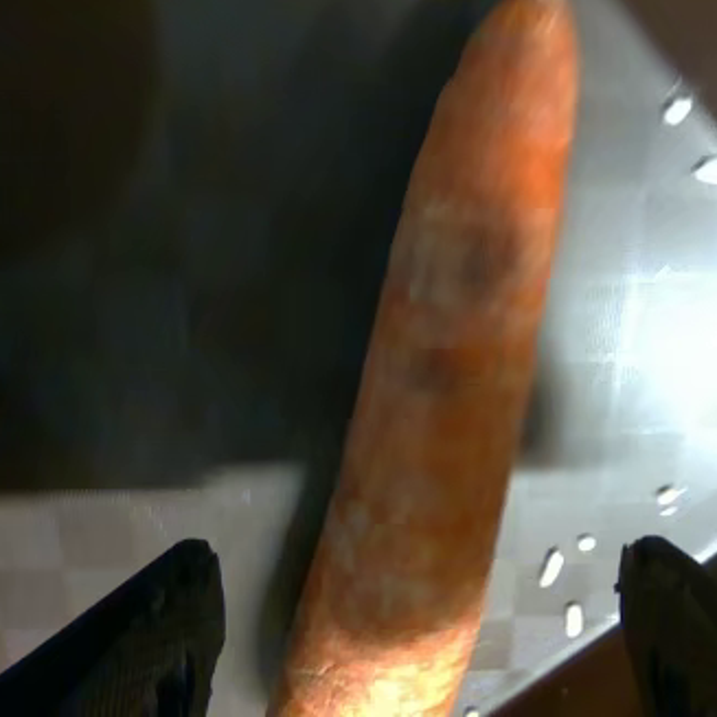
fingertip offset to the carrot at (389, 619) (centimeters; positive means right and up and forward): (-0.2, -0.2, -0.5)
